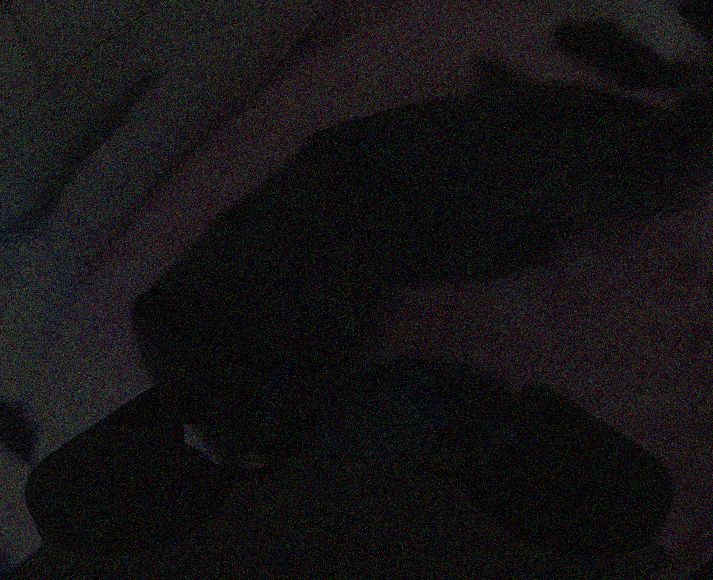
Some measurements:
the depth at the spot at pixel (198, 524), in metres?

0.040

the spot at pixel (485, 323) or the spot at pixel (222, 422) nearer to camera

spot at pixel (222, 422)

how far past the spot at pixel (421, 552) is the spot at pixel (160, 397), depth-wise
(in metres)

0.046

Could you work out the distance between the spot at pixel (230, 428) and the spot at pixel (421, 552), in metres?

0.053

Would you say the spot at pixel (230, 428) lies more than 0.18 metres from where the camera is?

no

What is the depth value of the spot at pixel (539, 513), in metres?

0.041

